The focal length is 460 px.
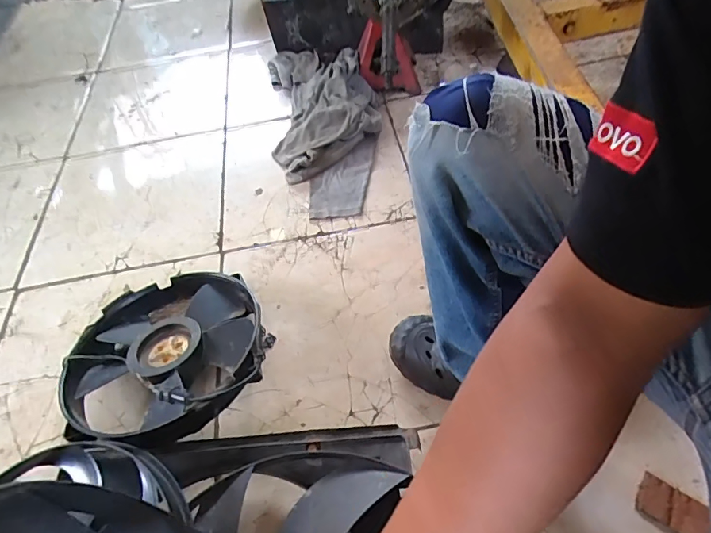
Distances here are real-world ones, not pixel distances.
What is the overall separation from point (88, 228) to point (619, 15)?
1126mm

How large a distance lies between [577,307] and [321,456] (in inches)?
16.39

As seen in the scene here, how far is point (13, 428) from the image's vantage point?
0.695 m

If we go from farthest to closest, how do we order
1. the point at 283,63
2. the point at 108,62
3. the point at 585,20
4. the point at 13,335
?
the point at 108,62 → the point at 283,63 → the point at 585,20 → the point at 13,335

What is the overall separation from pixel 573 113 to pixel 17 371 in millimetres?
870

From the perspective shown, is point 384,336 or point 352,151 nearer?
point 384,336

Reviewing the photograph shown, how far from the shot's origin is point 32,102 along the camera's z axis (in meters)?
1.164

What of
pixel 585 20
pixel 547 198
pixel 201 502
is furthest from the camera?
pixel 585 20

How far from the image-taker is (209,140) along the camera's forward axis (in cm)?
109.7

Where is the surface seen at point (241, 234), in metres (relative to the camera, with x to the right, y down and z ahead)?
(-0.224, -0.063, 0.906)

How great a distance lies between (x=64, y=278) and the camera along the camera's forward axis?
2.831ft

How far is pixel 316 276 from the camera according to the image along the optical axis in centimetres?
82.6

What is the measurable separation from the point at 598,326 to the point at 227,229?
0.774 meters

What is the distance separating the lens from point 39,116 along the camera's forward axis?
3.745ft

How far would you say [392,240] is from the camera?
0.838 metres

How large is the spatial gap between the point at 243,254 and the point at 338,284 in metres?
0.195

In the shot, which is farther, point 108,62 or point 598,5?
point 108,62

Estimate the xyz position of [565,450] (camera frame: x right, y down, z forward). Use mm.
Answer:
(117, 103, 258)

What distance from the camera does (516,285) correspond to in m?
0.446

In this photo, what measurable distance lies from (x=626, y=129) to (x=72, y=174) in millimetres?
1133

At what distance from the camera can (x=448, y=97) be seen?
0.390 m

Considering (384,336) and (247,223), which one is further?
(247,223)

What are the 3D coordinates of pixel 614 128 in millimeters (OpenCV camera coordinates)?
(135, -72, 240)
